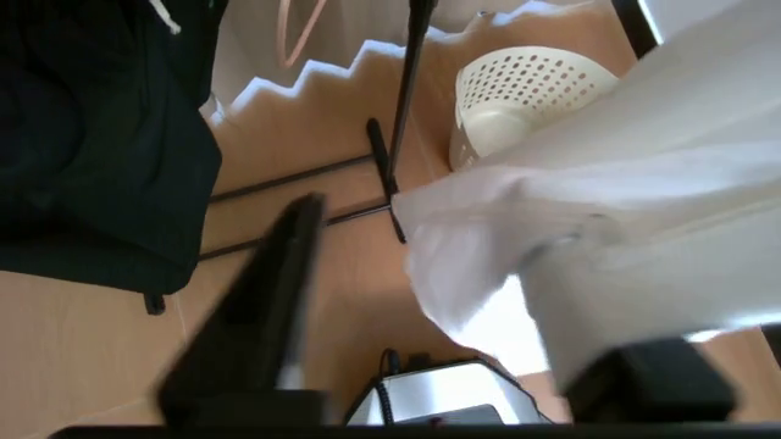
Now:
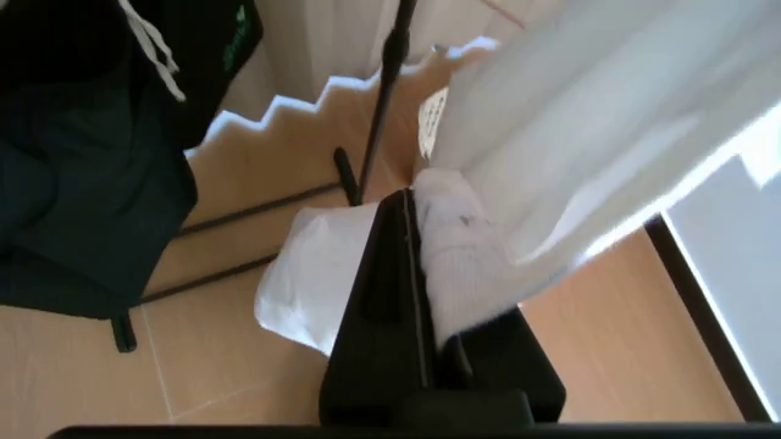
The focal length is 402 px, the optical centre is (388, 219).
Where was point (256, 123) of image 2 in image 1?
[288, 90]
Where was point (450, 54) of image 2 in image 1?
[498, 19]
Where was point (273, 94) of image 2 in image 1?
[306, 59]
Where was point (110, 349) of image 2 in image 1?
[140, 310]
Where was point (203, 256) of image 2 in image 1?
[230, 224]
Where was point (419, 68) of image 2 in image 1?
[461, 36]
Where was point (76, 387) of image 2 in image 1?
[108, 343]
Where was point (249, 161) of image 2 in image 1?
[279, 129]
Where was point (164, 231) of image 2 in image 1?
[172, 191]
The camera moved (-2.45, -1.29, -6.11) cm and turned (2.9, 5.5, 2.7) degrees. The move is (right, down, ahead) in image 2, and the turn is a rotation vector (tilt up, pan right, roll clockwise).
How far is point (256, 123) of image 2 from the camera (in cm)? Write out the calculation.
Same point in image 1: (288, 90)
Lens distortion: small
With the camera's turn undone = (288, 90) rotated by (-2.9, -5.5, -2.7) degrees = (242, 114)
Disparity in x = 242 − 256 = -14 px
Pixels from centre = 242 − 388 = -146 px
Depth = (focal length × move right − pixels from centre × move ahead) / disparity = (402 × (-2.45) − (-146) × (-6.11)) / (-14) = (-984.9 − 892.06) / (-14) = -1876.96 / (-14) = 134.1 cm
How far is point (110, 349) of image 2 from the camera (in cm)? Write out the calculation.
Same point in image 1: (140, 310)
Lens distortion: small
With the camera's turn undone = (140, 310) rotated by (-2.9, -5.5, -2.7) degrees = (85, 352)
Disparity in x = 85 − 110 = -25 px
Pixels from centre = 85 − 388 = -303 px
Depth = (focal length × move right − pixels from centre × move ahead) / disparity = (402 × (-2.45) − (-303) × (-6.11)) / (-25) = (-984.9 − 1851.33) / (-25) = -2836.23 / (-25) = 113.4 cm
